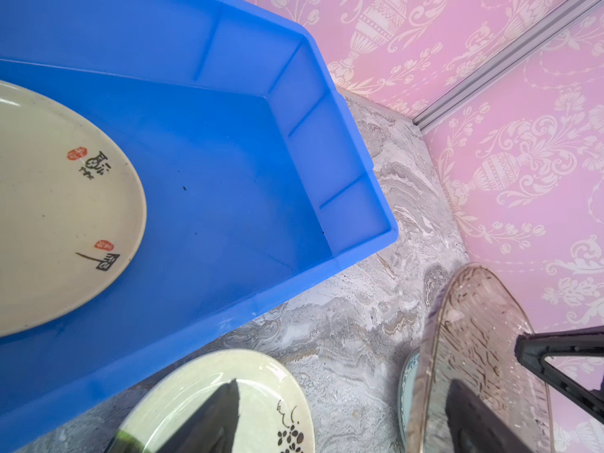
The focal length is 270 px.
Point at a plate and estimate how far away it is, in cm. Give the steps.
Location: (52, 200)
Edge pixels: (51, 100), (51, 319)
Size in the image = 319 - 100 = 219 px
Real size: about 13.8 cm
Depth = focal length * real size / size in the image = 270 * 13.8 / 219 = 17.0 cm
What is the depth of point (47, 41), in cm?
18.9
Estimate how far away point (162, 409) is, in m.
0.185
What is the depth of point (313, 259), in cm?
32.1
